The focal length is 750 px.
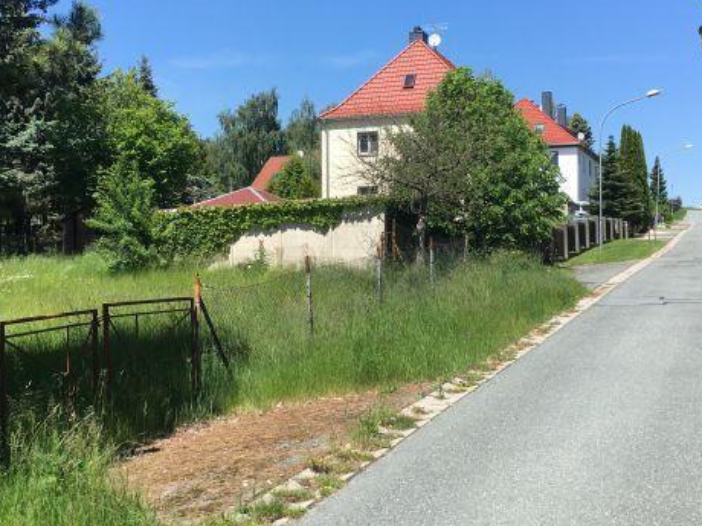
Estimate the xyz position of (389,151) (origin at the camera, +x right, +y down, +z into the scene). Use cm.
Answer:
(112, -322, 2155)

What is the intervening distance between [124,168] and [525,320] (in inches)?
762

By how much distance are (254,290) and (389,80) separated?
30431 millimetres

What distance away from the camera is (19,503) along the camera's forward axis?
4708mm

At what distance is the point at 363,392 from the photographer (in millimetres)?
9280

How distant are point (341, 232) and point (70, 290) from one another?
31.5 feet

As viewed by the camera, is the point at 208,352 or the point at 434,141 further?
the point at 434,141

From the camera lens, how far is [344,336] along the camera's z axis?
10.5 metres

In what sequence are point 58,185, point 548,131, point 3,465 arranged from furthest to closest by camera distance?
point 548,131 → point 58,185 → point 3,465

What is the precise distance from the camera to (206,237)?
87.9 ft

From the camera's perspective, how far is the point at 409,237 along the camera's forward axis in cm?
2434

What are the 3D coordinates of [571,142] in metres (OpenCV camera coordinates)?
(18.30, -10.03, 61.99)

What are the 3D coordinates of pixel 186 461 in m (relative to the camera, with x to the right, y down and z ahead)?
(-1.49, 1.80, 6.89)

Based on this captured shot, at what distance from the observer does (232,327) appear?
1083 centimetres

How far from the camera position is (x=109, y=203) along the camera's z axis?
25.3 meters

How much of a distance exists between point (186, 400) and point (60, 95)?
31.1 metres

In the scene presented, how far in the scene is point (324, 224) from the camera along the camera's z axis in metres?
25.0

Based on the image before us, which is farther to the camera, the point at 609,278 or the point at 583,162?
the point at 583,162

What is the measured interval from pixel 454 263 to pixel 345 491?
1349cm

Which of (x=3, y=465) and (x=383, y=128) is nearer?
(x=3, y=465)

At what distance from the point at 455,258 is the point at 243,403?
12197 mm

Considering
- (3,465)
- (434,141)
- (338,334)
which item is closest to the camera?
(3,465)

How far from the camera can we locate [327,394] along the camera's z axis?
927 cm
